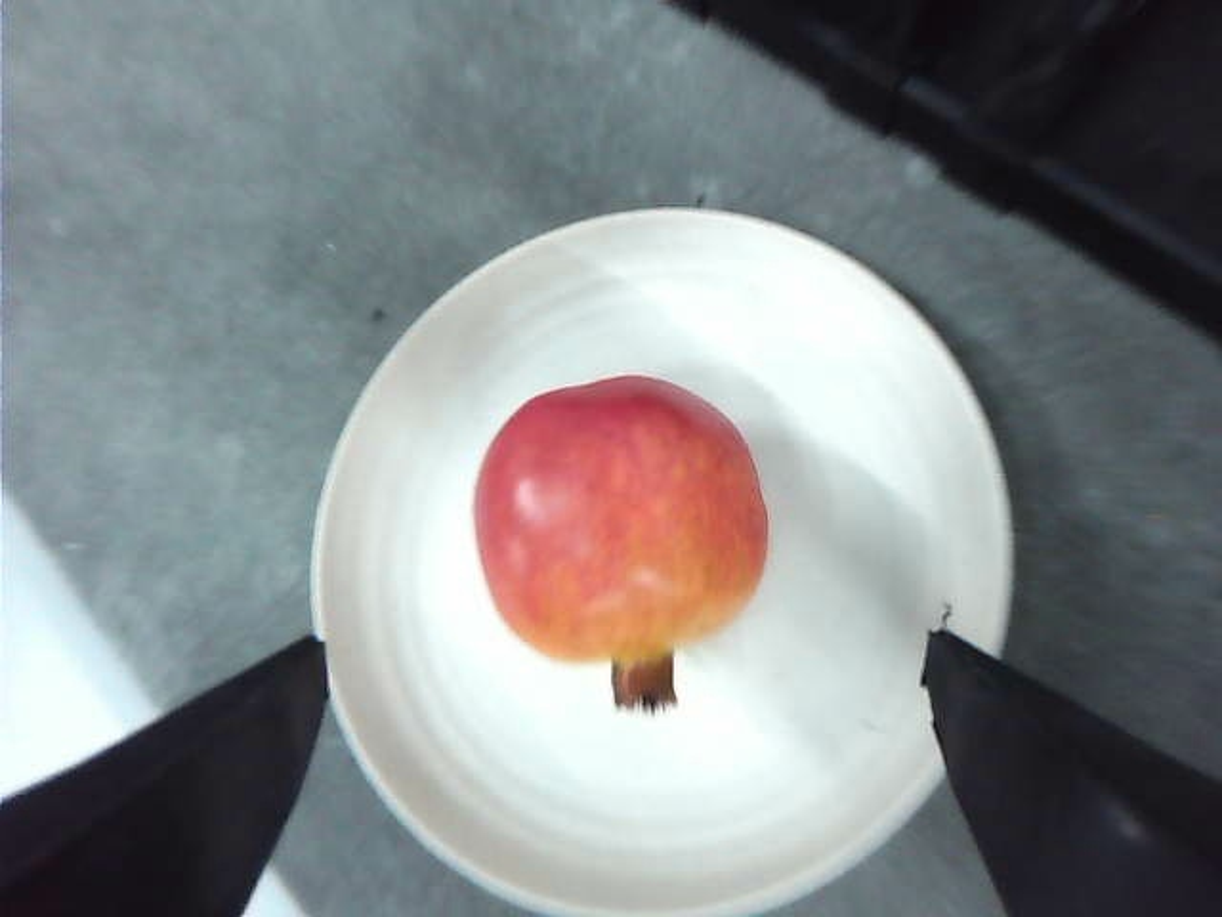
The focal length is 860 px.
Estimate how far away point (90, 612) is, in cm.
32.1
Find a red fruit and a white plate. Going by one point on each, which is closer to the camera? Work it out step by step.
Red fruit: pixel (621, 516), depth ≈ 19.2 cm
White plate: pixel (722, 803), depth ≈ 24.4 cm
Compare the depths: 19.2 < 24.4
Closer: red fruit
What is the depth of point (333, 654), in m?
0.261
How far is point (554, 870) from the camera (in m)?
0.239
